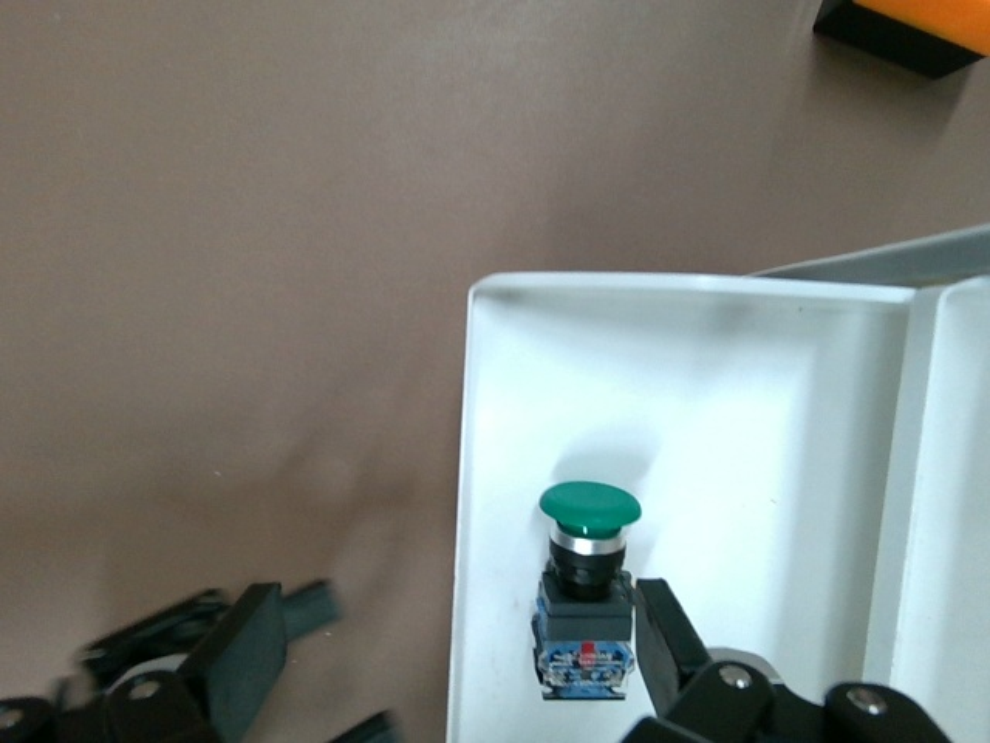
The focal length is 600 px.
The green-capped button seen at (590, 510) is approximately 4 centimetres in width.
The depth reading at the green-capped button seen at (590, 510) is 22 centimetres.
